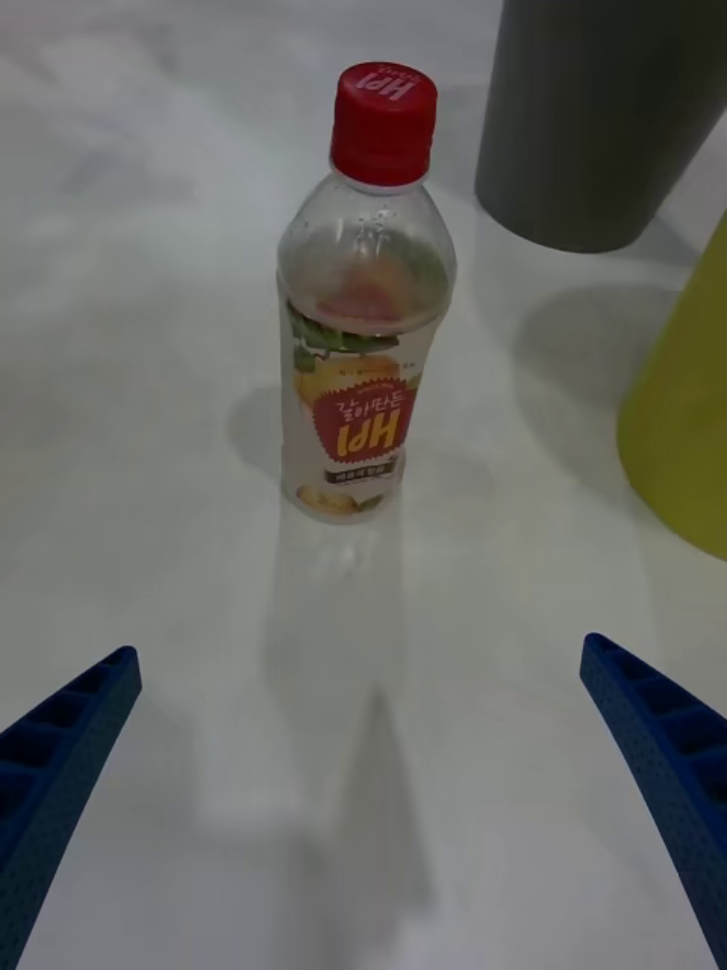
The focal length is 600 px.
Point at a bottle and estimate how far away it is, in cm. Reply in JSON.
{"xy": [364, 281], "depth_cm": 19.9}
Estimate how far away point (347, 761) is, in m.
0.265
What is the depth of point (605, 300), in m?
0.456
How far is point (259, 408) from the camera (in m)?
0.368
